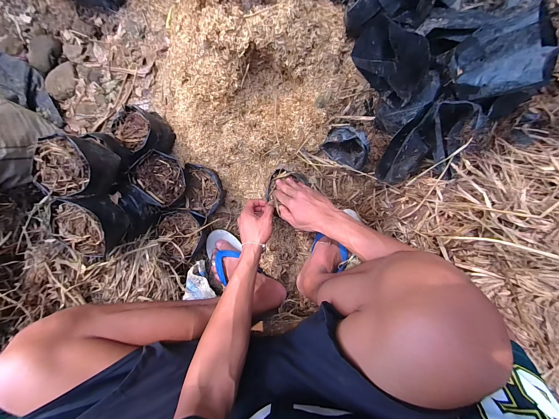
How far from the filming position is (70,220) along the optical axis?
48.5 centimetres

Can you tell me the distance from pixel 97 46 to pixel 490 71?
0.927 meters

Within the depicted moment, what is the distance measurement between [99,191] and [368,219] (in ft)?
1.902

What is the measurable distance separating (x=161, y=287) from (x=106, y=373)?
26.0cm

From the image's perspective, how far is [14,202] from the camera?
0.618 m

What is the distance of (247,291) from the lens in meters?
0.459

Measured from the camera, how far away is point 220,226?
0.686 metres

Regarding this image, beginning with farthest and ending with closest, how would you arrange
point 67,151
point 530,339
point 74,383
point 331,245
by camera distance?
point 331,245
point 67,151
point 530,339
point 74,383

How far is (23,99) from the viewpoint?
2.155ft

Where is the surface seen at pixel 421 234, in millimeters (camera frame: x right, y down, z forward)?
(267, 47, 461)

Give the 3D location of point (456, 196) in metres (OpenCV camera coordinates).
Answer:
(0.336, -0.025, 0.466)

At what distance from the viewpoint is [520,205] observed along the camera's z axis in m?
0.382

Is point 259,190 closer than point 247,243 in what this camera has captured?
No

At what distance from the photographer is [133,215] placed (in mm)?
562

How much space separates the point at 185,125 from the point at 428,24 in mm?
547

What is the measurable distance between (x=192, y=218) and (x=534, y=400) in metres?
0.630

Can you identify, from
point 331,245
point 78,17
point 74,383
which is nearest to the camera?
point 74,383

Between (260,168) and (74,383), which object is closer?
(74,383)

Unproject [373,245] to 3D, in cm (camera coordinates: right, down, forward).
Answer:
(16.6, 6.3, 43.1)

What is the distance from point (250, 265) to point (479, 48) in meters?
0.567

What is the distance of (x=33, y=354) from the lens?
1.048 feet

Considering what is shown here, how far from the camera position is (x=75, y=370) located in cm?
33.4

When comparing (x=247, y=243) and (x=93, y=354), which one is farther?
(x=247, y=243)
